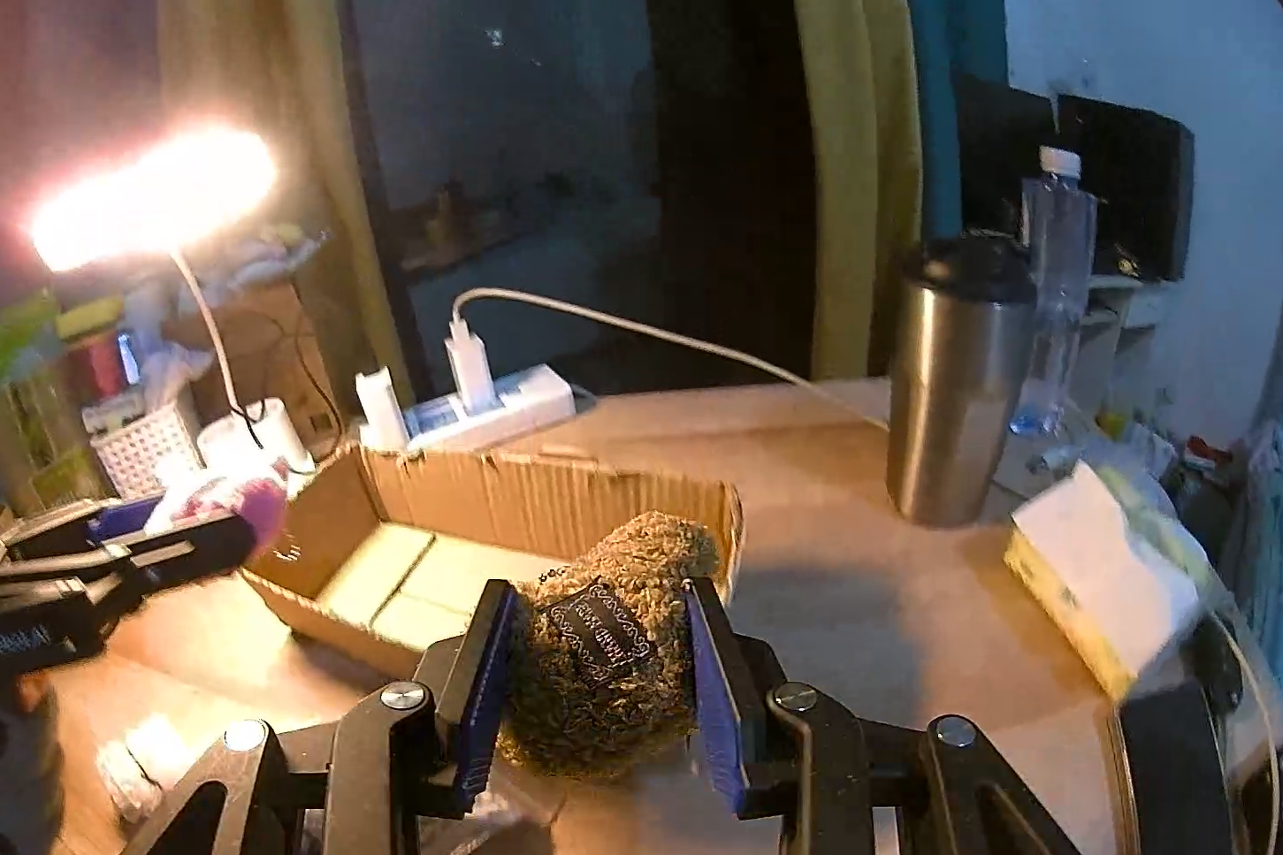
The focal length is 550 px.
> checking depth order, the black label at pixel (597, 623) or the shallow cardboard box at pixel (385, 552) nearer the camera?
Of the black label at pixel (597, 623) and the shallow cardboard box at pixel (385, 552), nearest the camera position is the black label.
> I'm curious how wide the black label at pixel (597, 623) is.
The estimated width of the black label at pixel (597, 623) is 1.4 centimeters.
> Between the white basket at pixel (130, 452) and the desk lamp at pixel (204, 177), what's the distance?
distance from the white basket at pixel (130, 452) to the desk lamp at pixel (204, 177) is roughly 27.2 centimeters
